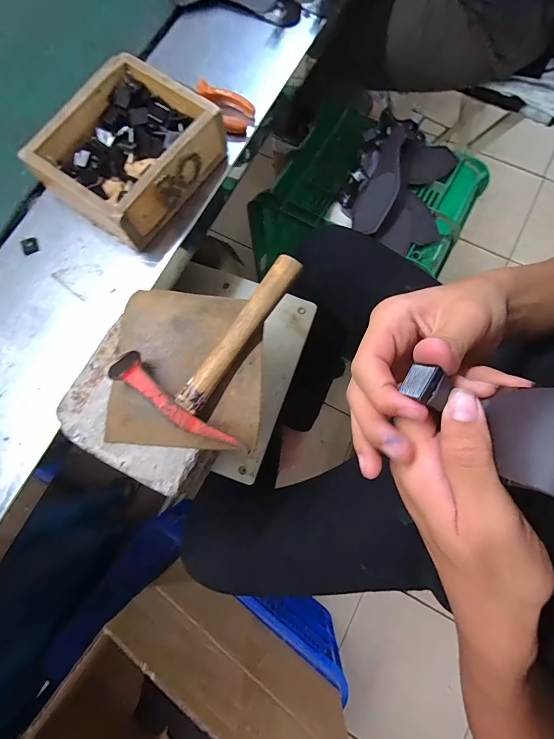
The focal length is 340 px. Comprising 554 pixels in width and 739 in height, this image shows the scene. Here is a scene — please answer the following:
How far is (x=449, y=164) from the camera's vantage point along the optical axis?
675 millimetres

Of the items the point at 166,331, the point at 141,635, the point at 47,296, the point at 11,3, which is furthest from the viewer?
the point at 11,3

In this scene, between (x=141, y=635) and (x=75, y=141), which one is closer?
(x=75, y=141)

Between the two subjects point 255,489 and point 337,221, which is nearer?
point 255,489

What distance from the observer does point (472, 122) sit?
820 millimetres

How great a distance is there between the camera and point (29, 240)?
0.423 meters

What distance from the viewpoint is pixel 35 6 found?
548mm

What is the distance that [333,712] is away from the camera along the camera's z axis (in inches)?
25.61

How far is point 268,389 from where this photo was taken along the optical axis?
1.640 feet

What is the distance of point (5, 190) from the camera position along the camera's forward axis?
18.21 inches

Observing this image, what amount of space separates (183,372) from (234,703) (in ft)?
1.658

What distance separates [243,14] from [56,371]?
55.9 cm

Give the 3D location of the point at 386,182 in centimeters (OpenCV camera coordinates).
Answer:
(20.0, -34.2, 62.7)

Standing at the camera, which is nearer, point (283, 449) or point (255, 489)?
point (255, 489)

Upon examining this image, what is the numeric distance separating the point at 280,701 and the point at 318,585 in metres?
0.278

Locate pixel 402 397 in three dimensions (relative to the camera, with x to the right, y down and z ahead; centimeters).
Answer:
(6.2, 1.4, 17.0)

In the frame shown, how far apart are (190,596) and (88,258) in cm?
61.1

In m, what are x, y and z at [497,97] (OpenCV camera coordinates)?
(0.451, -0.556, 0.701)

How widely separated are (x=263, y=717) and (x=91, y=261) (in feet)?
2.266

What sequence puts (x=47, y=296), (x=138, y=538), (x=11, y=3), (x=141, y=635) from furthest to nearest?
(x=138, y=538) > (x=11, y=3) > (x=141, y=635) > (x=47, y=296)

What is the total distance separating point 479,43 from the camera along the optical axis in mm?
613

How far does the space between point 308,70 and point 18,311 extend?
70.4 cm

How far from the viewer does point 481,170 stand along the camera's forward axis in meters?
0.696
